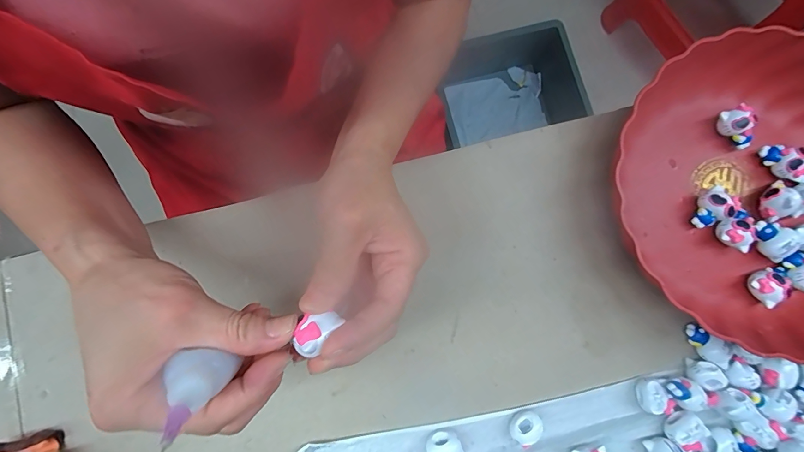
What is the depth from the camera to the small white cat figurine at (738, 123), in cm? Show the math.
Opposite edges: (741, 103), (741, 149)
Physical size parallel to the image plane ≈ 4.0 cm
Size in pixels = 149 - 103 = 46 px
Focal length ≈ 370 px
Depth = focal length · physical size / size in pixels = 370 · 4.0 / 46 = 32.2 cm
